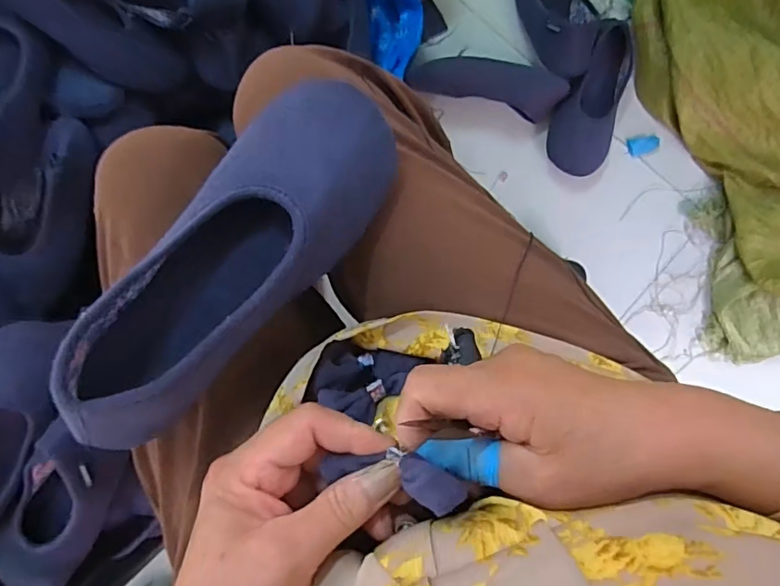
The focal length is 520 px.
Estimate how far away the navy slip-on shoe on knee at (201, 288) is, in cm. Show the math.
Edges: (375, 102), (76, 439)
Physical size parallel to the image plane ~ 25.7 cm
Apparent size = sqrt((375 - 76)**2 + (439 - 102)**2) = 451 px
Distance = focal length * physical size / apparent size = 520 * 25.7 / 451 = 29.6 cm
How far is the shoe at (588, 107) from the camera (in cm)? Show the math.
Edges: (612, 18), (568, 174)
Physical size parallel to the image plane ~ 24.9 cm
Apparent size = sqrt((612 - 568)**2 + (174 - 18)**2) = 162 px
Distance = focal length * physical size / apparent size = 520 * 24.9 / 162 = 79.9 cm
